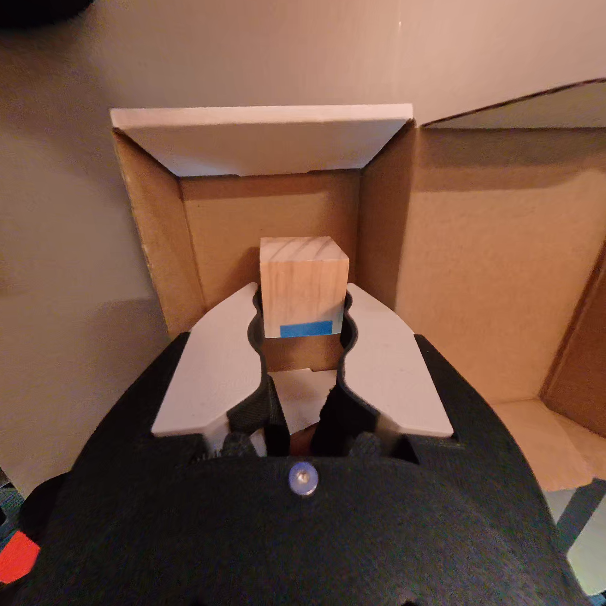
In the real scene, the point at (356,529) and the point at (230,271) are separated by 14.1 cm, point to point.
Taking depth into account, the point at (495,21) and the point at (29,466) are 42.4 cm apart.
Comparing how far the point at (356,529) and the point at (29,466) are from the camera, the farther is the point at (29,466).
